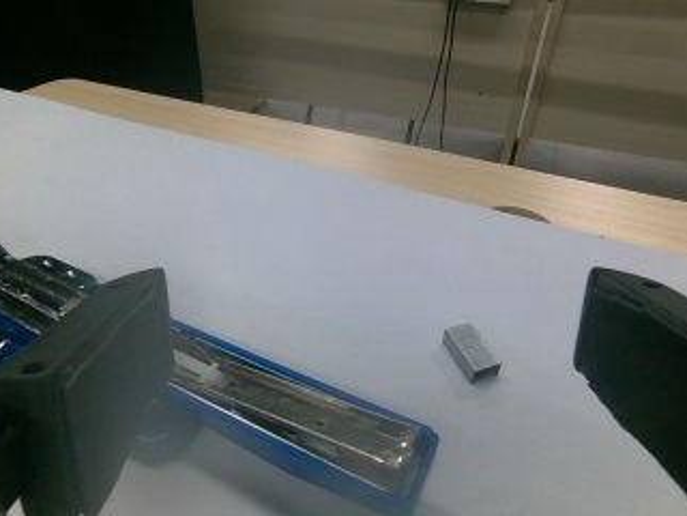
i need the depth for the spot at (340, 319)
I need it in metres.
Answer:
The spot at (340, 319) sits about 0.215m away.
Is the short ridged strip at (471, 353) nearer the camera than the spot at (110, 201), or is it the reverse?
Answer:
It looks like the short ridged strip at (471, 353) is nearer.
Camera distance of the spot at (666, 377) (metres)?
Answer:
Around 0.074m.
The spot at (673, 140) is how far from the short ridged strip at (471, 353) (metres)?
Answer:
I'd say 1.329m.
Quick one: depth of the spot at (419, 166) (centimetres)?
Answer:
Roughly 37.1cm from the viewpoint.
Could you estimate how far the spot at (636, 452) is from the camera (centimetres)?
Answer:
Around 16.5cm.
